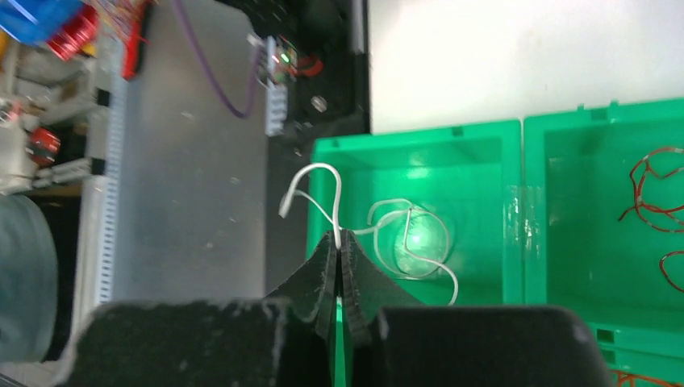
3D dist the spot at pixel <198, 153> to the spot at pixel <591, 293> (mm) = 448
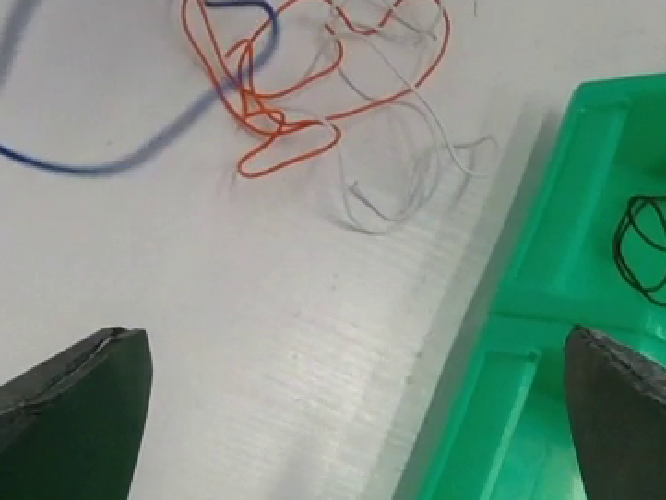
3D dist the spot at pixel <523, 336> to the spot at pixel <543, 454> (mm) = 62
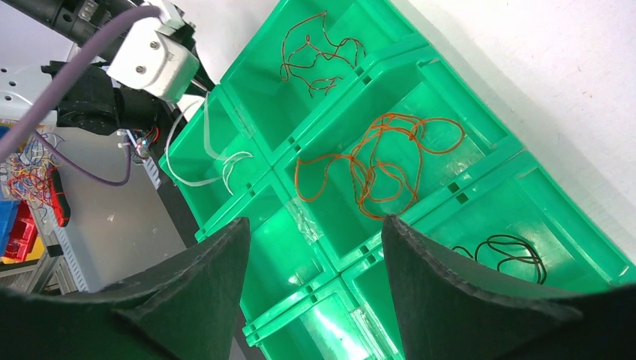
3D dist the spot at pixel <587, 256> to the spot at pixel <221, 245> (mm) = 255
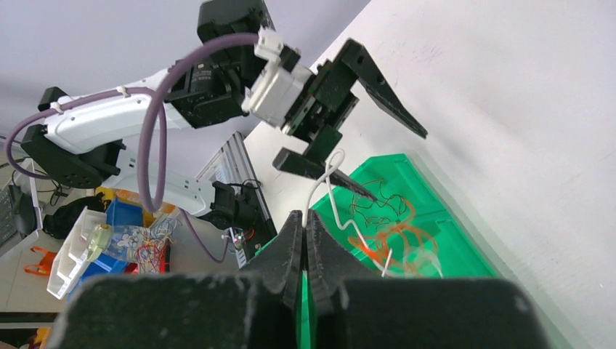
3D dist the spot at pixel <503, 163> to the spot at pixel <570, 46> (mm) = 187
